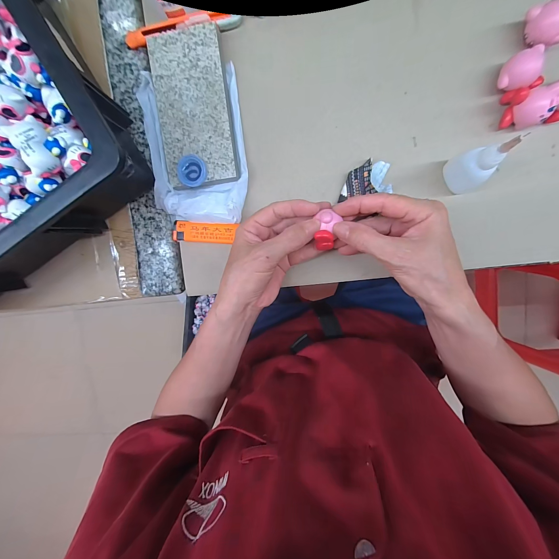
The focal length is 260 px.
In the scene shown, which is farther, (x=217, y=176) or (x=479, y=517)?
(x=217, y=176)

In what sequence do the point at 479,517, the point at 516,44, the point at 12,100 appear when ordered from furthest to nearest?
the point at 516,44 → the point at 12,100 → the point at 479,517

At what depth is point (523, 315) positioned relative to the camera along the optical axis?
92.1 cm

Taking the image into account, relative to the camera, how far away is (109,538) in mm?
172

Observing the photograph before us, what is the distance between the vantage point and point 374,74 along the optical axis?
10.13 inches

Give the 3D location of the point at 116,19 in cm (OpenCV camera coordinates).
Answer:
(-17.2, -27.5, 27.2)

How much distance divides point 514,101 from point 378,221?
0.16m

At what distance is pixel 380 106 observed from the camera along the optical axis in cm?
26.2

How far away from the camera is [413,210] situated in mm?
206

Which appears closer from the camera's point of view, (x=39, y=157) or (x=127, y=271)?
(x=39, y=157)

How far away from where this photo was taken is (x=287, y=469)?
0.589 ft

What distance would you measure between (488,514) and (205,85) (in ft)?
1.31

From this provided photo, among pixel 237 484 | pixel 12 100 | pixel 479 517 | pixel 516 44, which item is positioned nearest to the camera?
pixel 479 517

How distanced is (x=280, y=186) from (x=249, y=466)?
25.9 cm

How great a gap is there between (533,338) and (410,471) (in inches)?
45.79

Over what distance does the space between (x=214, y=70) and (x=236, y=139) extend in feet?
0.22

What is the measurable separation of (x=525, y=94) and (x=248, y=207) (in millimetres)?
266

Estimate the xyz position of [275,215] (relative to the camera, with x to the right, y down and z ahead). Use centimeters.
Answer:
(-0.4, -6.1, 24.5)

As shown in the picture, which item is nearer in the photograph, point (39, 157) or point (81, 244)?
point (39, 157)

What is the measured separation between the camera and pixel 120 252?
301 mm

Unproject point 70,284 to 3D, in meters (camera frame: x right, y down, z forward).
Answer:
(-0.256, 0.007, 0.315)

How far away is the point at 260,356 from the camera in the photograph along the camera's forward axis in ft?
1.29

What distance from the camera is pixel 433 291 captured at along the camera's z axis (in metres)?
0.20
